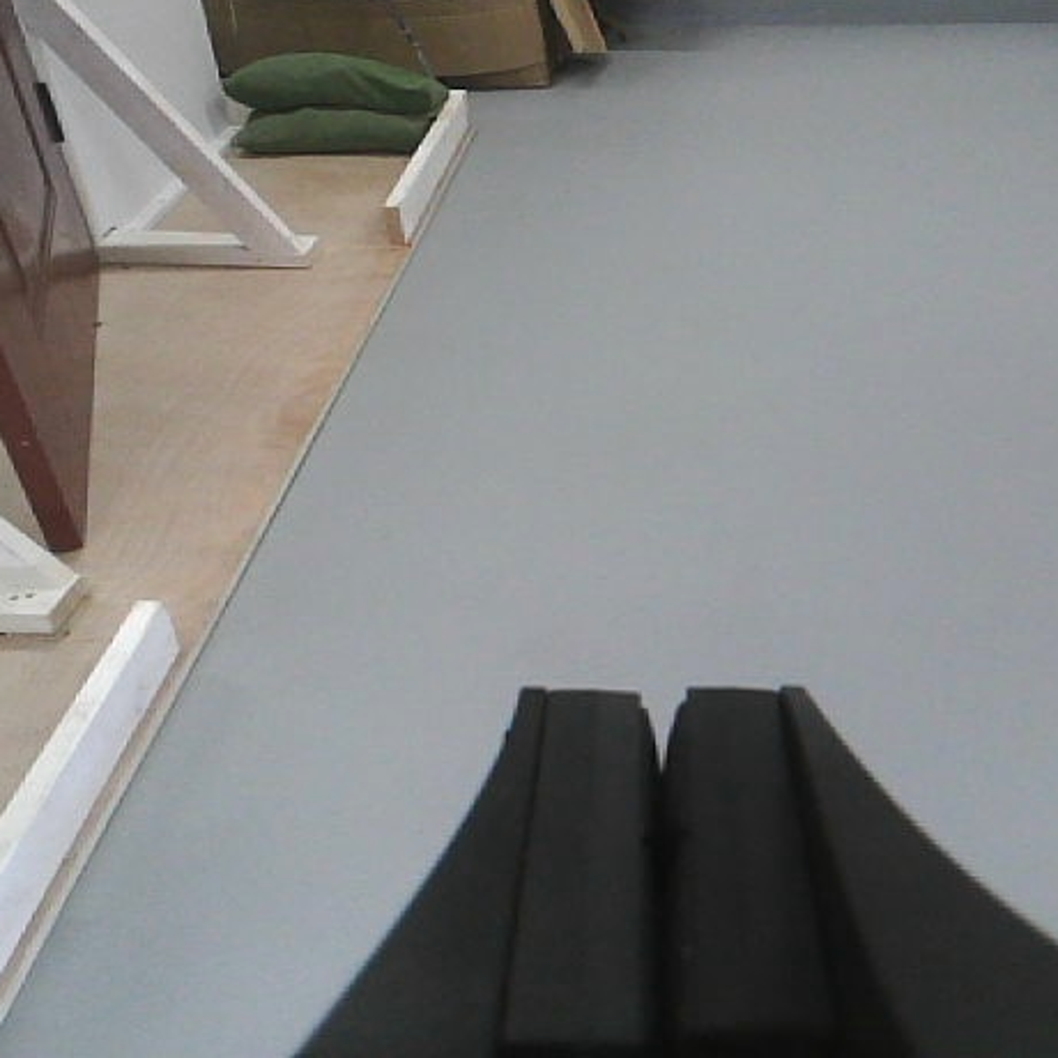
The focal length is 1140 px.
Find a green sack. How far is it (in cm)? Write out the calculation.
Pixel: (281, 81)
Edge pixels: (226, 78), (444, 87)
Size in pixels = √((444 − 226)² + (87 − 78)²) = 218 px
True size ≈ 48.1 cm
Depth = focal length × true size ÷ size in pixels = 1140 × 48.1 ÷ 218 = 251.5 cm
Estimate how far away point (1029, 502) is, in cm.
157.8
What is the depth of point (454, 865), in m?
0.107
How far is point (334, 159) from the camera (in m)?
2.580
